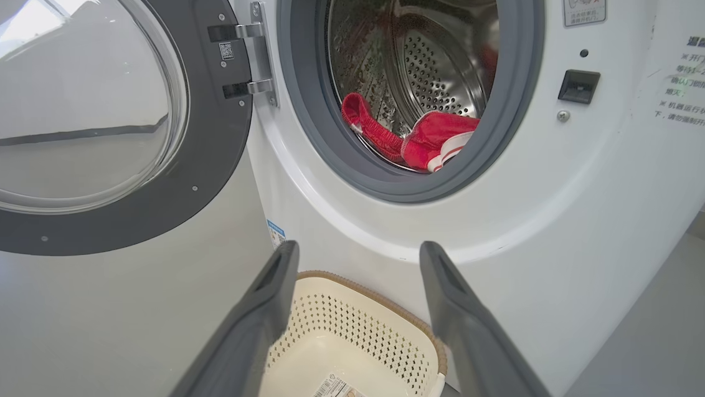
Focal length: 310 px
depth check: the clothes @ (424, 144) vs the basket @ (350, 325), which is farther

the basket

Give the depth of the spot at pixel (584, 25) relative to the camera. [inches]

7.5 in

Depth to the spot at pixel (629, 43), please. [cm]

17.7 cm

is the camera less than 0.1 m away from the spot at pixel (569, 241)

no

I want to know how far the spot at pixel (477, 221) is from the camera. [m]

0.308 m

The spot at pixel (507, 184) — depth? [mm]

273 mm

